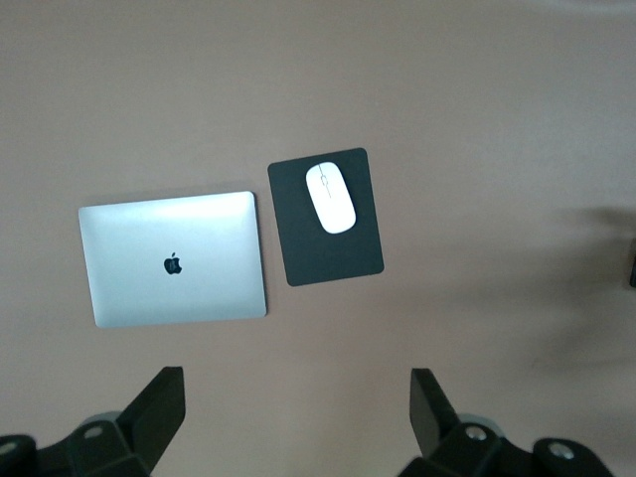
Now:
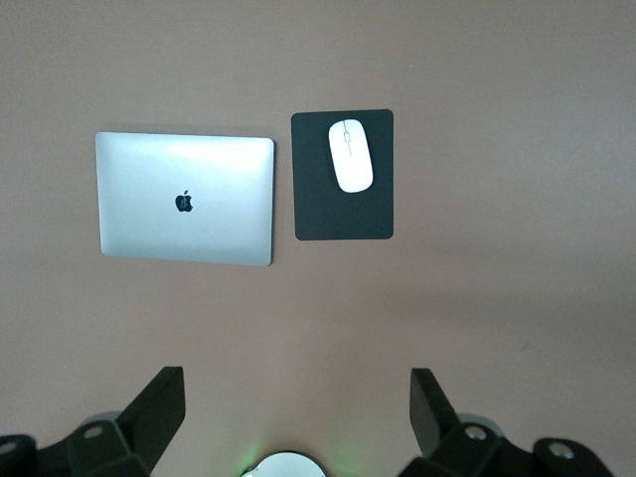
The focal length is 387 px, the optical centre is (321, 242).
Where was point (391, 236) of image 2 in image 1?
[382, 270]
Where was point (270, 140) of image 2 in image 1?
[250, 193]
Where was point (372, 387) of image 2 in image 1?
[386, 425]
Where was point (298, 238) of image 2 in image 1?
[290, 284]
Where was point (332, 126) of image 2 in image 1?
[308, 171]
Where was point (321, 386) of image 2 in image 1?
[334, 431]
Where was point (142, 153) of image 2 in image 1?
[126, 222]
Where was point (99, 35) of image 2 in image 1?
[73, 115]
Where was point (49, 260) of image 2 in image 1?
[44, 341]
